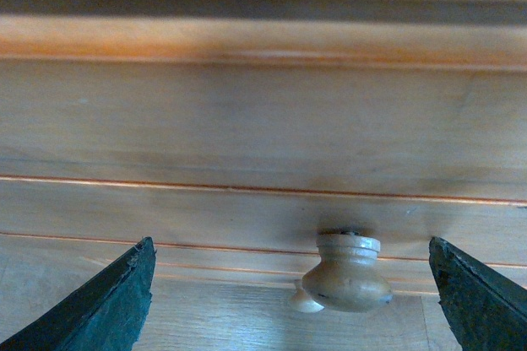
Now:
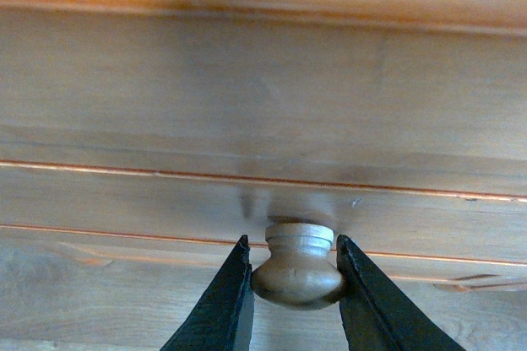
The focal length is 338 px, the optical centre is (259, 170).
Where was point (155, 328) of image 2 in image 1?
[182, 344]
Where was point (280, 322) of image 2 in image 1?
[307, 337]
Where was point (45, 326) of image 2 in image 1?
hidden
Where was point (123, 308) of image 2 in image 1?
[151, 323]
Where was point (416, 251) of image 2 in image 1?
hidden
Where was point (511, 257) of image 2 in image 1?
out of view
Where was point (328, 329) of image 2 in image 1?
[356, 344]
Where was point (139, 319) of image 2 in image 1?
[166, 334]
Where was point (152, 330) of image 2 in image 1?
[179, 345]
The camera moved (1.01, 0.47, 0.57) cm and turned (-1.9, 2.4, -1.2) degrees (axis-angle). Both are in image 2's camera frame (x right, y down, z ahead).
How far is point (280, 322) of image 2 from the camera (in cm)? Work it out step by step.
Same point in image 1: (307, 337)
Lens distortion: small
Corrected for the turn = (307, 337) rotated by (1.9, -2.4, 1.2) degrees = (289, 323)
Disparity in x = 289 - 280 = 9 px, too small to triangulate
Estimated depth ≈ 38.4 cm
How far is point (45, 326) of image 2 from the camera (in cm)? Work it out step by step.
Same point in image 1: hidden, so can't triangulate
Estimated depth ≈ 38.4 cm
